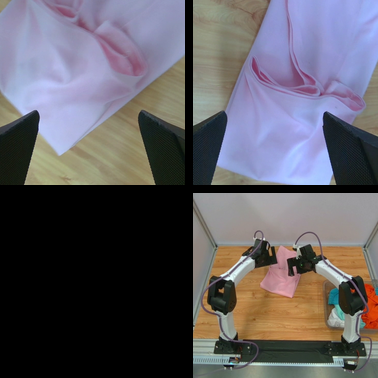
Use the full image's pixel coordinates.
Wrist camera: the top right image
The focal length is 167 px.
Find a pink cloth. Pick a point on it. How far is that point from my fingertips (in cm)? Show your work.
Where the fingertips would meet: pixel (274, 115), depth ≈ 14.9 cm
Pink cloth: pixel (293, 116), depth ≈ 27.9 cm
Forward = object depth − fingertip depth = 27.9 − 14.9 = 13.0 cm
Right of the fingertips ≈ 3.2 cm
Down from the fingertips ≈ 1.8 cm
Distance = √(forward² + right² + down²) = √(13.0² + 3.2² + 1.8²) = 13.5 cm
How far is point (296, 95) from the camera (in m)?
0.261
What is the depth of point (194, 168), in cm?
9.0
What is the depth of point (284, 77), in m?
0.273
